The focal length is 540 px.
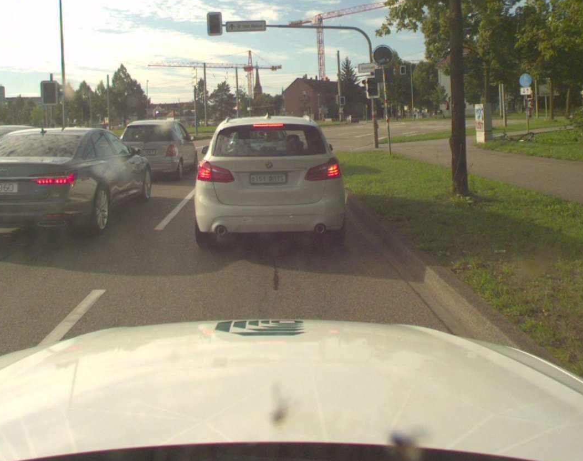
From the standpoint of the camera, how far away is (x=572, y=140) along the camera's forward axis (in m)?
20.4

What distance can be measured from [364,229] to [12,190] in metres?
4.55

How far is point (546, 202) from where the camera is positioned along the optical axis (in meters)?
7.76

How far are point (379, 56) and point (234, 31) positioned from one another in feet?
27.0

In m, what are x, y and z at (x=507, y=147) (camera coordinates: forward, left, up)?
(17.54, -6.86, 2.68)

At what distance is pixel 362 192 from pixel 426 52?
2545cm

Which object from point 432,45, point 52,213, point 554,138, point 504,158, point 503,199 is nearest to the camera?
point 52,213

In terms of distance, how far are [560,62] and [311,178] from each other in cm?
3787

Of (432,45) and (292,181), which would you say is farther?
(432,45)

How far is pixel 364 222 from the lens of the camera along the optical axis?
7983 mm

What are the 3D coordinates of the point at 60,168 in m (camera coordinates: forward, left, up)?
(6.37, 2.83, 0.74)

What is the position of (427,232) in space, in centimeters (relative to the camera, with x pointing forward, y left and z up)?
(631, -151, 2)

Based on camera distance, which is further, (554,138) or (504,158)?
(554,138)

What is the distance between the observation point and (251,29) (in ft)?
73.1

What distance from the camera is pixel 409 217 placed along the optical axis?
7145mm

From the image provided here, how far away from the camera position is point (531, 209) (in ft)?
24.7

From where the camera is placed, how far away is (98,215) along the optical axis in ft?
23.5

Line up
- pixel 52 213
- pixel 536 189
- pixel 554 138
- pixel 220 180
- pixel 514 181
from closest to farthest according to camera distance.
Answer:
1. pixel 220 180
2. pixel 52 213
3. pixel 536 189
4. pixel 514 181
5. pixel 554 138

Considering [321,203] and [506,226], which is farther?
[506,226]

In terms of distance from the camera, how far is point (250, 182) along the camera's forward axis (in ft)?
19.6

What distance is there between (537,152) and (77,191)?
13.2 m

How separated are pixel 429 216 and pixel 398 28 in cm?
445

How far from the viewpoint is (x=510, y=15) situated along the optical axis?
96.5 feet
